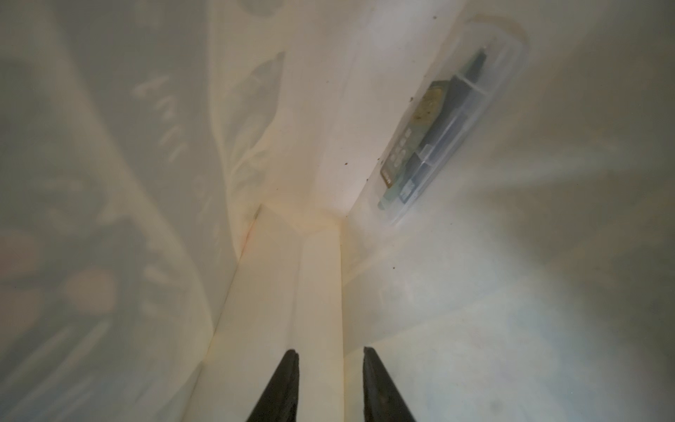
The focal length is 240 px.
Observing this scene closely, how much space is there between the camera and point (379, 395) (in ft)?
0.226

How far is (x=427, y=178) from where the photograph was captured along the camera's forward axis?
0.531ft

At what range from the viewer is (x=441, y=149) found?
0.151 m

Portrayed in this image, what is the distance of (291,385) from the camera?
0.075m

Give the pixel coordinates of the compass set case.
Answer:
[449,124]

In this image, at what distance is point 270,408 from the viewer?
65 mm

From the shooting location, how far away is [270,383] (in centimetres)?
7.4

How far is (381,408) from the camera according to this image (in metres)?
0.064
